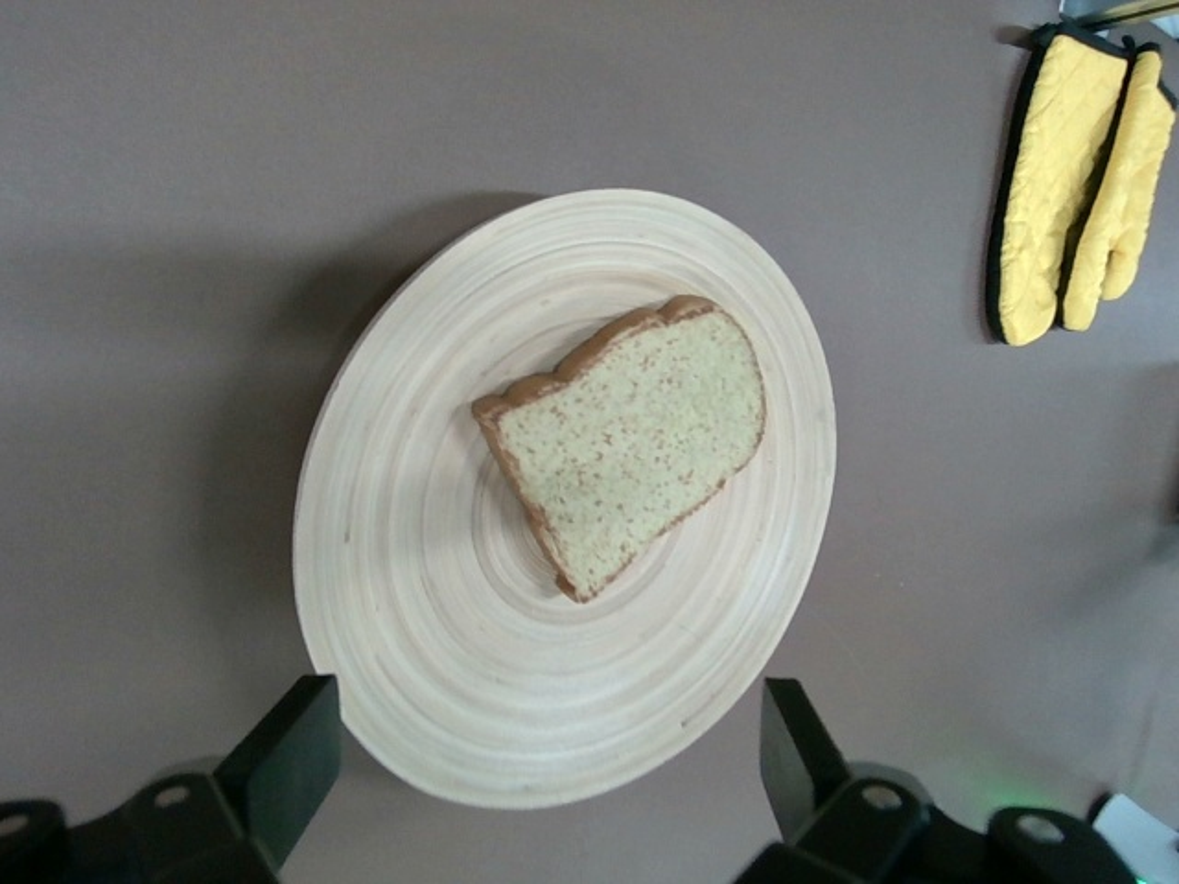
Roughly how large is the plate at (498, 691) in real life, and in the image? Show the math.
Real size: about 29.2 cm
Opposite edges: (455, 800), (670, 198)
Apparent size = sqrt((670 - 455)^2 + (800 - 198)^2) = 639 px
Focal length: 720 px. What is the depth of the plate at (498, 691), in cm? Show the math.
Distance from the camera = focal length * real size / apparent size = 720 * 29.2 / 639 = 32.9 cm
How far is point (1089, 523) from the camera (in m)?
0.782
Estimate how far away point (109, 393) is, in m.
0.252
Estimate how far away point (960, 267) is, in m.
0.537
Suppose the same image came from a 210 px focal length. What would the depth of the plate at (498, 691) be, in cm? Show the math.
Distance from the camera = focal length * real size / apparent size = 210 * 29.2 / 639 = 9.6 cm
